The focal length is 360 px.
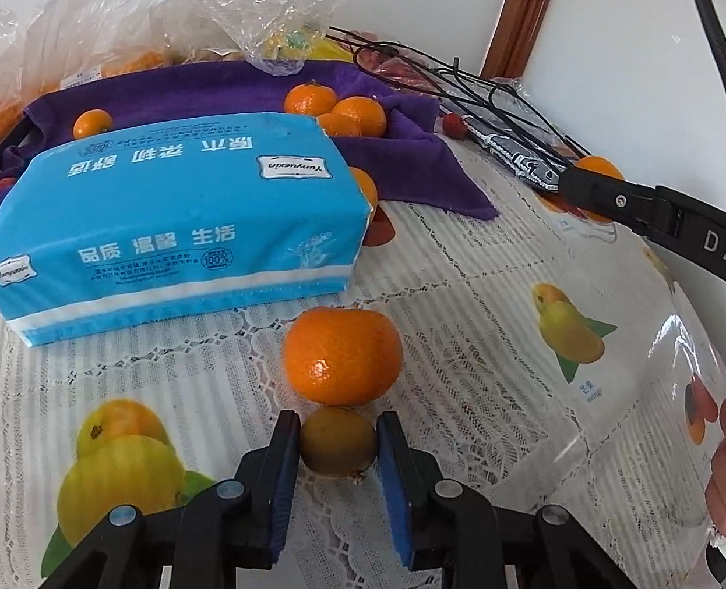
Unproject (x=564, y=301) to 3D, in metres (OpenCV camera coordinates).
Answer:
(0.135, 0.002, 0.214)

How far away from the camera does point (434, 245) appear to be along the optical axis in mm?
213

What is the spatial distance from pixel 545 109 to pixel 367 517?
2.241 ft

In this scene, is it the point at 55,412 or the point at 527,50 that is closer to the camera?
the point at 55,412

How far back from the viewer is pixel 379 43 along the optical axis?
0.376 m

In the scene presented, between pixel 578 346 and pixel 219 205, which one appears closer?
pixel 219 205

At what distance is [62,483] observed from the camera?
0.081 metres

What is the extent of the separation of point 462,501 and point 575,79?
66.7 cm

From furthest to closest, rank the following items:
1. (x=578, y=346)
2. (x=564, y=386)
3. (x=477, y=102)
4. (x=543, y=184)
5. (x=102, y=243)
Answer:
(x=477, y=102) → (x=543, y=184) → (x=578, y=346) → (x=564, y=386) → (x=102, y=243)

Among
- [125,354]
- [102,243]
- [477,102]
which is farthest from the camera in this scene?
[477,102]

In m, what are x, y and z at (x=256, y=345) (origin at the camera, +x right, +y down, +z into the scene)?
(-0.044, 0.021, 0.142)

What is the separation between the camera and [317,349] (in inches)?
4.29

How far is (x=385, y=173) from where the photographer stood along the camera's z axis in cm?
21.8

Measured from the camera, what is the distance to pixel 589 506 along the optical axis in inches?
4.85

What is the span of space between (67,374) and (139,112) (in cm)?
26.8

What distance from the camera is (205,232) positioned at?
0.109 metres

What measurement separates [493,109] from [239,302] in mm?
368

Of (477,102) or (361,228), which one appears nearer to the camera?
(361,228)

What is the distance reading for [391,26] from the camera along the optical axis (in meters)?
0.462

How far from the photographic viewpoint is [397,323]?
0.167 metres

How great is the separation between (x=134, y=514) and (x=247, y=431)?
0.063 meters

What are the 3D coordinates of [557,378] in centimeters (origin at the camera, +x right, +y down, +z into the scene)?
(10.4, 4.2, 16.6)

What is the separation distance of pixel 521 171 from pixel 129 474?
0.373m
